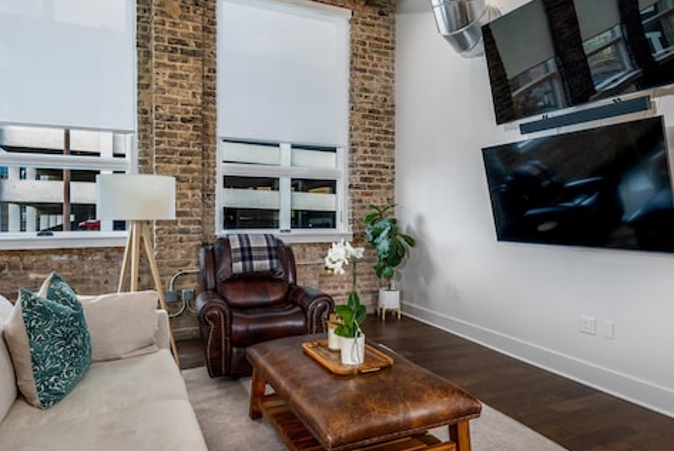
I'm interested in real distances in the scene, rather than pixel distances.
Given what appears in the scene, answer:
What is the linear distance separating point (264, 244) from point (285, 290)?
17.7 inches

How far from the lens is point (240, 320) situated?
3185mm

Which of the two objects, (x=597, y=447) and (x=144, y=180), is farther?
(x=144, y=180)

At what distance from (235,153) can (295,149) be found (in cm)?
67

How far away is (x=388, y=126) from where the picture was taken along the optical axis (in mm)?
5431

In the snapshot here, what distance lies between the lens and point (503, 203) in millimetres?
3735

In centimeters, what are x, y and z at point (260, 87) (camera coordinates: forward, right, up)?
(474, -79, 142)

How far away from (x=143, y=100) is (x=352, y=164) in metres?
2.26

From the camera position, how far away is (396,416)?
1.72 metres

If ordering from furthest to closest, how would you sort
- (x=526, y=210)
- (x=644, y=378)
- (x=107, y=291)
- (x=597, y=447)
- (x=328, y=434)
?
(x=107, y=291)
(x=526, y=210)
(x=644, y=378)
(x=597, y=447)
(x=328, y=434)

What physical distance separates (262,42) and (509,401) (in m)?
4.00

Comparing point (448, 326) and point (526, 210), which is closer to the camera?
point (526, 210)

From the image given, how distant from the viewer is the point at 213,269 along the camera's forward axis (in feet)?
12.2

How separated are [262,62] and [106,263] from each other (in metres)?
2.50

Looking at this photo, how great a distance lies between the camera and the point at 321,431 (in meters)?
1.64

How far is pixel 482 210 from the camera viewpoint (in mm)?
4161

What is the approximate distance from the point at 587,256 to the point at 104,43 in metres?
4.40

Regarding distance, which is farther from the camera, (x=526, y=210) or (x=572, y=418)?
(x=526, y=210)

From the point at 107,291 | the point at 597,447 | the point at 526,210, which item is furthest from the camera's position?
the point at 107,291

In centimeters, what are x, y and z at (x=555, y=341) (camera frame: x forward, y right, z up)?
(346, 167, -89)

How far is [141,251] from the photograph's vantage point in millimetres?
4209

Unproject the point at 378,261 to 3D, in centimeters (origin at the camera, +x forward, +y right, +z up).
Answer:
(496, 45, -40)

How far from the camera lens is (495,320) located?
13.2 ft
